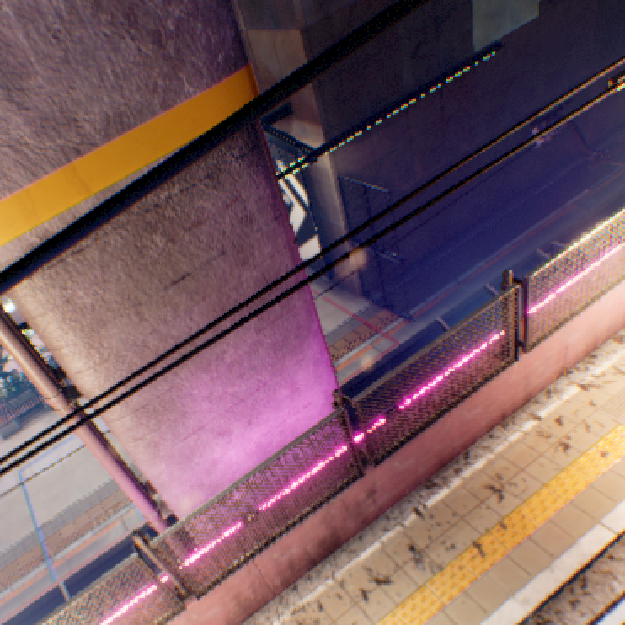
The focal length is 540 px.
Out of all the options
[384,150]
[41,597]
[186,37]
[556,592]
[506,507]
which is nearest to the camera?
[186,37]

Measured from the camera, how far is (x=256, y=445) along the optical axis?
7.45 meters

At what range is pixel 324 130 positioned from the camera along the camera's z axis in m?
17.6

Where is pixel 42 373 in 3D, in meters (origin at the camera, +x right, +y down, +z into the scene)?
(-3.00, 0.68, 5.69)

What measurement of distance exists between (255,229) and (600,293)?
4.75m

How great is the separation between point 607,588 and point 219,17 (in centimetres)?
697

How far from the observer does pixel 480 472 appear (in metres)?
7.16

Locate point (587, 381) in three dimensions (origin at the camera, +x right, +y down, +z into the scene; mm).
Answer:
(3840, 1047, 7985)

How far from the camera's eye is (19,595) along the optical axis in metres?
14.0

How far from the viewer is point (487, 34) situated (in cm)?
2006

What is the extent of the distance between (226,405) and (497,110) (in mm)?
18632

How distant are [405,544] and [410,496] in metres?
0.70

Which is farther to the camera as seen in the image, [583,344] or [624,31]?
[624,31]

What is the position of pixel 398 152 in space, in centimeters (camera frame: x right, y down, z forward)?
(277, -518, 1969)

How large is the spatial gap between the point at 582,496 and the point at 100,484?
14.9 meters

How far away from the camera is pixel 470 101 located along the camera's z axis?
68.1 ft

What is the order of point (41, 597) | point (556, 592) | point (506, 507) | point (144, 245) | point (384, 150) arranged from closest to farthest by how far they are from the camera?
point (144, 245), point (556, 592), point (506, 507), point (41, 597), point (384, 150)

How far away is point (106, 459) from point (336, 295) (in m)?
15.9

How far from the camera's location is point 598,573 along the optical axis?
6.00m

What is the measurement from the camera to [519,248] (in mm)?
21281

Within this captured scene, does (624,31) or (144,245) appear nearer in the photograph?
(144,245)

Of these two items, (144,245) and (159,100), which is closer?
(159,100)

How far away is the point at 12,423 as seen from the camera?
19.7 metres
